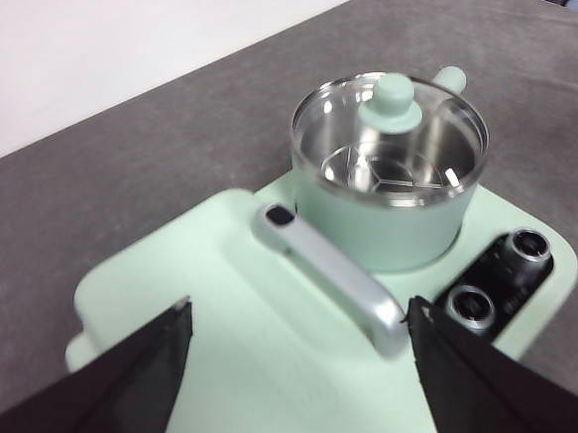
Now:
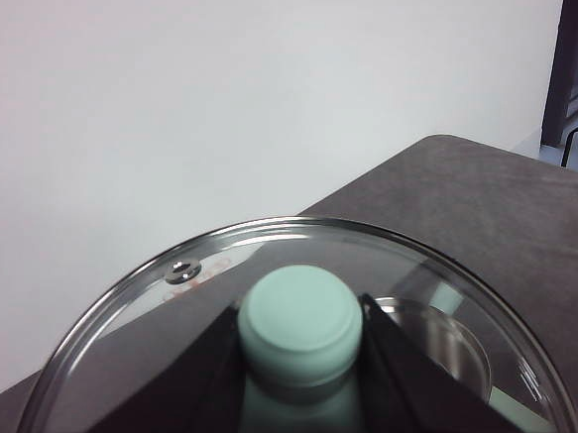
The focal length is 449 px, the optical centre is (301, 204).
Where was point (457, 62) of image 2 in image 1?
out of view
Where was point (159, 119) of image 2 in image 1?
out of view
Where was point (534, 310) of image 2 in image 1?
[518, 134]
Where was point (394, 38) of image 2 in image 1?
out of view
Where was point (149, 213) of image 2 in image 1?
out of view
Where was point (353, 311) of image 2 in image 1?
moved
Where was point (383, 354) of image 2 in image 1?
on the gripper
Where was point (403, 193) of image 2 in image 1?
[389, 22]
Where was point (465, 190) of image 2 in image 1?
[457, 22]
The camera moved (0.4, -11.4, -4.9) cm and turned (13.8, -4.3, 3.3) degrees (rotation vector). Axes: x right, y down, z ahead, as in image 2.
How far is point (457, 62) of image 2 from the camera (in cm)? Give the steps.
Match in image 1: out of view, so can't triangulate
Depth by eye ≈ 104.9 cm
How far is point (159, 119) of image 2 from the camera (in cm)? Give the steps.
Match in image 1: out of view, so can't triangulate
Depth by eye ≈ 61.5 cm
